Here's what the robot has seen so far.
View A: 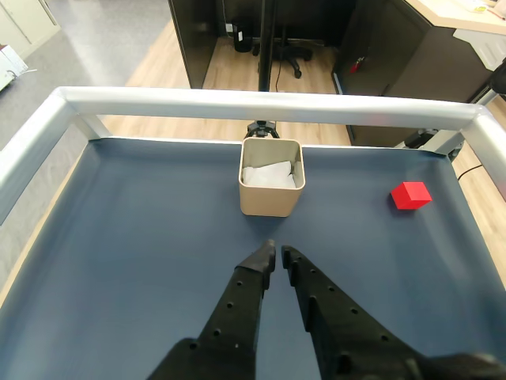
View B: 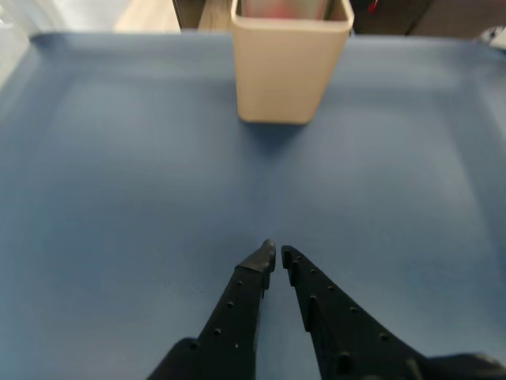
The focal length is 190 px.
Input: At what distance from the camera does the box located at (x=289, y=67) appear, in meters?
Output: 0.181 metres
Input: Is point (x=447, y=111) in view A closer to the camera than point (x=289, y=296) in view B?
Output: no
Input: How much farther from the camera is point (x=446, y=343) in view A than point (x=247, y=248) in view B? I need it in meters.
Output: 0.074 metres
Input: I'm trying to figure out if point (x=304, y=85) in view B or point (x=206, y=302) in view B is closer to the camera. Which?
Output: point (x=206, y=302) in view B
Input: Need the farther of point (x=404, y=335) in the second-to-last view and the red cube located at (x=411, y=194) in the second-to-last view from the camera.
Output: the red cube located at (x=411, y=194) in the second-to-last view
